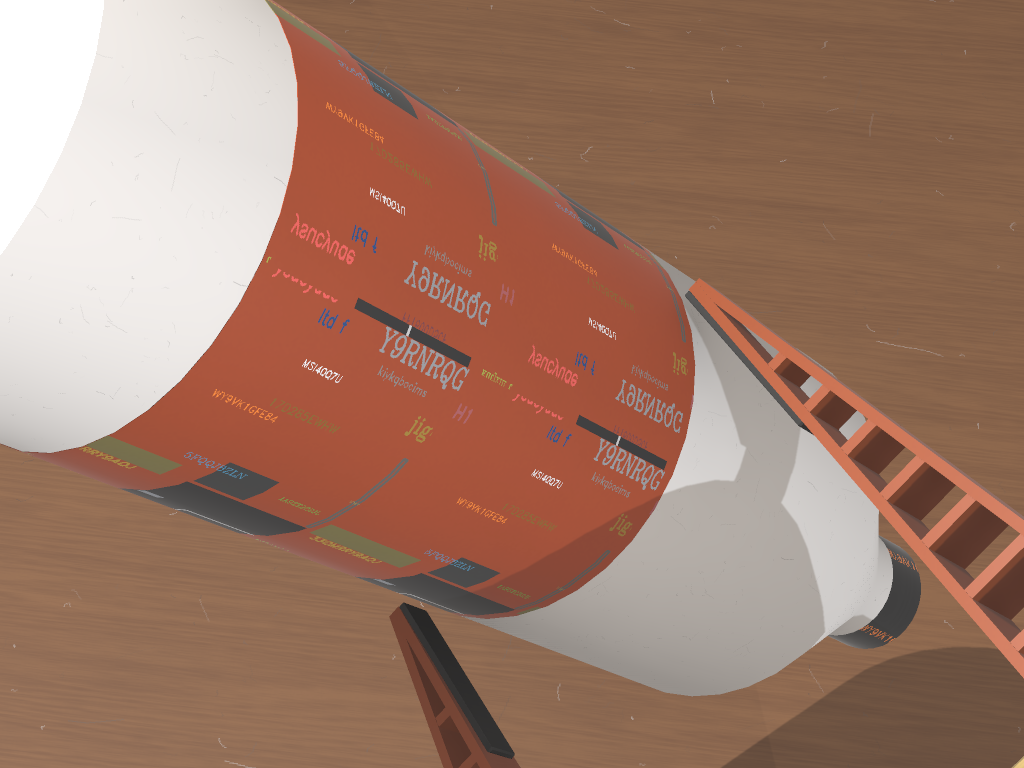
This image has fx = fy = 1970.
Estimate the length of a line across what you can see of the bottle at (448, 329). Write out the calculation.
Physical span ~ 8.5 cm
Edge pixels: (356, 577), (512, 160)
Span in pixels = sqrt((512 - 356)**2 + (577 - 160)**2) = 445 px
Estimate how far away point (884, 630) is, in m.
0.516
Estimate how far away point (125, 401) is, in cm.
30.6
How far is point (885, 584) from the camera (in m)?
0.506
